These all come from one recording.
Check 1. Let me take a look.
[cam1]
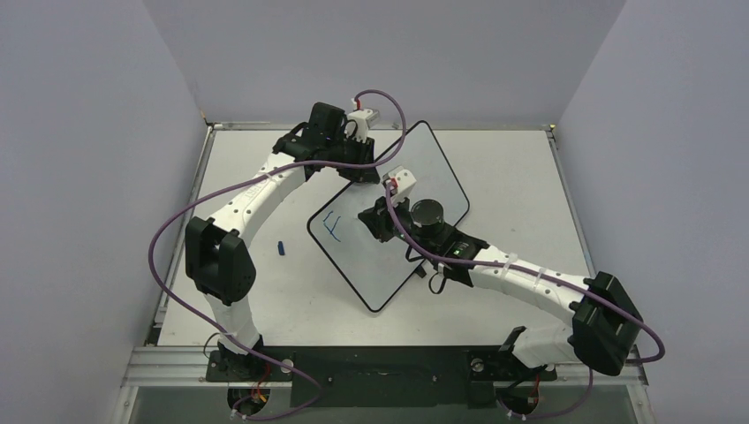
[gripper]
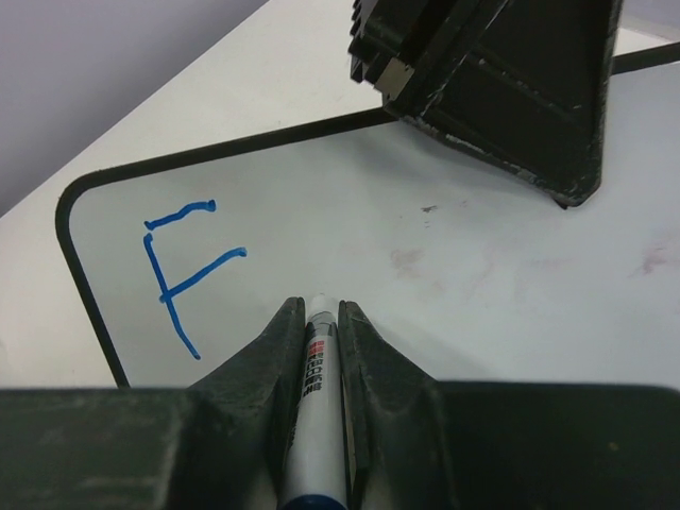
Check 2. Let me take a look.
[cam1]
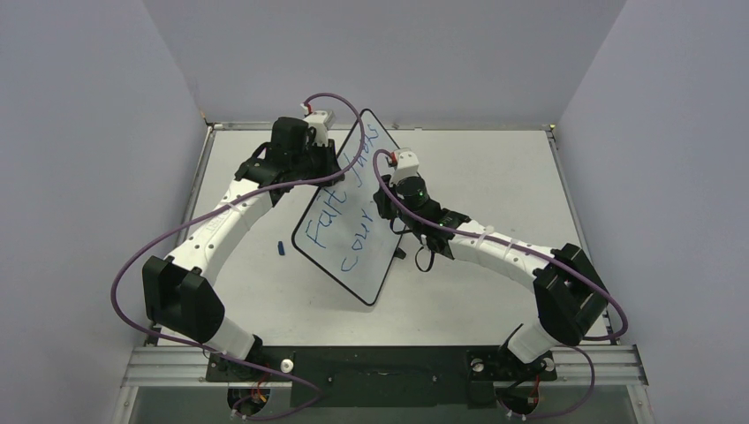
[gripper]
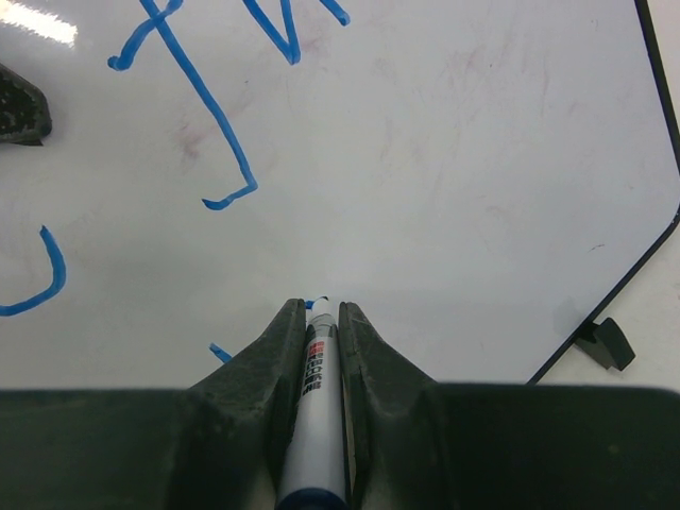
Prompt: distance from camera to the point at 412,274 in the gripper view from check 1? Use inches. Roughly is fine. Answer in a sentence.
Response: Relative to the camera, the point at 412,274 in the gripper view from check 1 sits at a depth of 7 inches.

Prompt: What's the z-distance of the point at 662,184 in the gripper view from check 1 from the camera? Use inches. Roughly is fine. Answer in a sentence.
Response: The point at 662,184 in the gripper view from check 1 is at a depth of 6 inches.

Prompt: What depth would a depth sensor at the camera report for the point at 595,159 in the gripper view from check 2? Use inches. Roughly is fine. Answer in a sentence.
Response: Measured from the camera, the point at 595,159 in the gripper view from check 2 is 9 inches away.

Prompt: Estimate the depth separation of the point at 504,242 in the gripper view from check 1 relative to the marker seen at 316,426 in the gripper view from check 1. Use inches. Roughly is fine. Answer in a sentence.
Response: Seen from the camera, the point at 504,242 in the gripper view from check 1 lies further off than the marker seen at 316,426 in the gripper view from check 1 by about 4 inches.

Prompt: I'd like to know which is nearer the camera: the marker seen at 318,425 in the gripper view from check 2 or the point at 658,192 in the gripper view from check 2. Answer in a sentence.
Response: Comparing the marker seen at 318,425 in the gripper view from check 2 with the point at 658,192 in the gripper view from check 2, the nearer to the camera is the marker seen at 318,425 in the gripper view from check 2.

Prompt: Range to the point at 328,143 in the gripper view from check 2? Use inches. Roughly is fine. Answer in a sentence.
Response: The point at 328,143 in the gripper view from check 2 lies at roughly 6 inches from the camera.

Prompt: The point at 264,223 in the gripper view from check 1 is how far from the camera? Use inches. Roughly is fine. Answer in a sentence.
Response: From the lens, the point at 264,223 in the gripper view from check 1 is about 7 inches away.

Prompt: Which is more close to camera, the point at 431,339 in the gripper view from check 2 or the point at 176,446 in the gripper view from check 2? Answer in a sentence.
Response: Between the point at 431,339 in the gripper view from check 2 and the point at 176,446 in the gripper view from check 2, the one that comes first in depth is the point at 176,446 in the gripper view from check 2.

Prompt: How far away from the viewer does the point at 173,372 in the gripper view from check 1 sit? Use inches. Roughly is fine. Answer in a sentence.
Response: The point at 173,372 in the gripper view from check 1 lies at roughly 8 inches from the camera.

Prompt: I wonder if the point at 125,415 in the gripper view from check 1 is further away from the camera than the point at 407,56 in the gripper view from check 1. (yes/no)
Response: No

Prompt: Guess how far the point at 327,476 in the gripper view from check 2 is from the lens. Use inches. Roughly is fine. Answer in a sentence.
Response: The z-distance from the camera to the point at 327,476 in the gripper view from check 2 is 3 inches.

